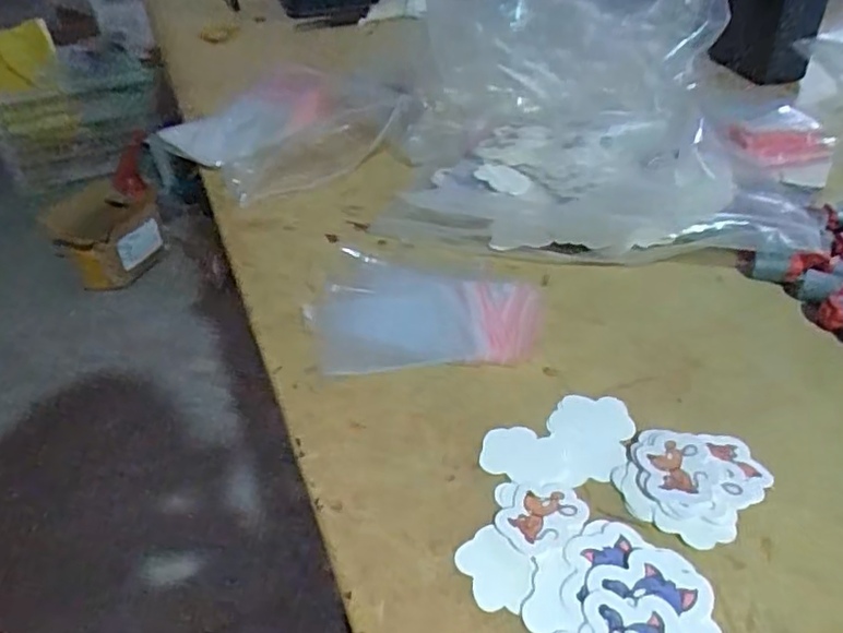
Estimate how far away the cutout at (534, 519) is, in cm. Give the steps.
Edge pixels: (493, 518), (588, 518)
True span ≈ 4.3 cm
Apparent span = 588 - 493 = 95 px
Focal length ≈ 670 px
Depth = focal length · true span / apparent span = 670 · 4.3 / 95 = 30.3 cm
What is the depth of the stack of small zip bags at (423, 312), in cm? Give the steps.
Edge pixels: (304, 312), (541, 312)
True span ≈ 14.3 cm
Apparent span = 541 - 304 = 237 px
Depth = focal length · true span / apparent span = 670 · 14.3 / 237 = 40.4 cm
